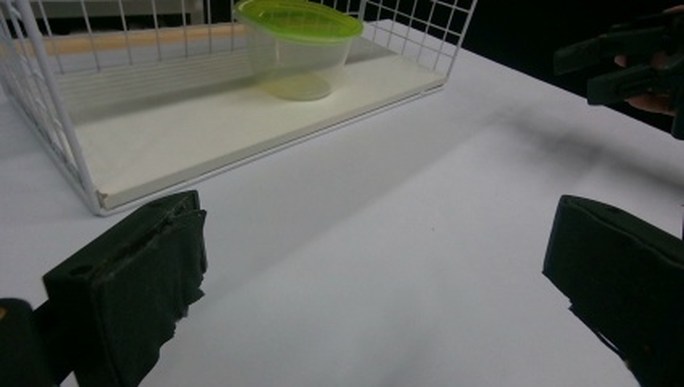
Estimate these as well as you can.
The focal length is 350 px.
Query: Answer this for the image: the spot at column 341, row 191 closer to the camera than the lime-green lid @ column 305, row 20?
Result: yes
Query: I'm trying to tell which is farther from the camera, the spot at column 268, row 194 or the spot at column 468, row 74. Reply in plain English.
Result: I'd go with the spot at column 468, row 74.
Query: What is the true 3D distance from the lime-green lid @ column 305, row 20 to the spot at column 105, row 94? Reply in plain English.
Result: The distance is about 17.9 centimetres.
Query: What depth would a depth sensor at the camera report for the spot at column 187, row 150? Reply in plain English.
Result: 23.1 centimetres from the camera.
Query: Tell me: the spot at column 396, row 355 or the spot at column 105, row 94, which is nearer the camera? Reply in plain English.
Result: The closer one is the spot at column 396, row 355.
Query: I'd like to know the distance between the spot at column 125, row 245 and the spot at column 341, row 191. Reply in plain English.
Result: Looks like 19.4 centimetres.
